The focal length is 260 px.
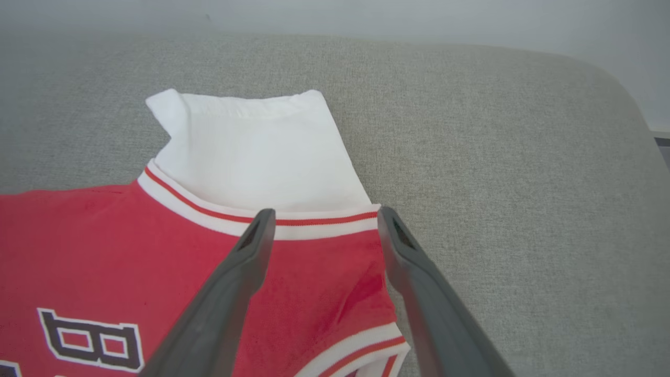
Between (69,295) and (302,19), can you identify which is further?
(302,19)

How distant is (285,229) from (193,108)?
3.93 inches

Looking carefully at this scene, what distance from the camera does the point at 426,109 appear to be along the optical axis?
8.34 inches

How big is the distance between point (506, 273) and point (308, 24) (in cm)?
39.8

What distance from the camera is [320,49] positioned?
236 millimetres

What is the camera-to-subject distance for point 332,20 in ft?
1.220

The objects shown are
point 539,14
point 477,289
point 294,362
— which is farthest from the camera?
point 539,14

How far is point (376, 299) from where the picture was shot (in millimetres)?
147

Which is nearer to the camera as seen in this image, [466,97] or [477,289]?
[477,289]

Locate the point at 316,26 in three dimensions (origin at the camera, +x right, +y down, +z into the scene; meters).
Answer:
(-0.026, -0.242, 0.383)

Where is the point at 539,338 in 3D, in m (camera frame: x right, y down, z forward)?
(0.127, 0.094, 0.154)

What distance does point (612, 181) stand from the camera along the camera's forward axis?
20.5cm

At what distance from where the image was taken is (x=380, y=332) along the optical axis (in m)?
0.142

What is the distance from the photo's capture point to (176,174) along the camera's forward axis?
0.512 ft

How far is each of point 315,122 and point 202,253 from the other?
11.6 cm

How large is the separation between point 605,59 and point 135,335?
0.698 m

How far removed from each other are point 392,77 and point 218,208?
17.9 cm

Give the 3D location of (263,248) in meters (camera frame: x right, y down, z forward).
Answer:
(-0.024, 0.021, 0.087)

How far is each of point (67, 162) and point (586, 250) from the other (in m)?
0.372

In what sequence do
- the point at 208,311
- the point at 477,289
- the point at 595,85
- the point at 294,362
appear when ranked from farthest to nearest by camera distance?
the point at 595,85 → the point at 477,289 → the point at 294,362 → the point at 208,311

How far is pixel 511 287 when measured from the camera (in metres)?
0.162

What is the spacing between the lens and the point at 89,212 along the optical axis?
0.158 meters
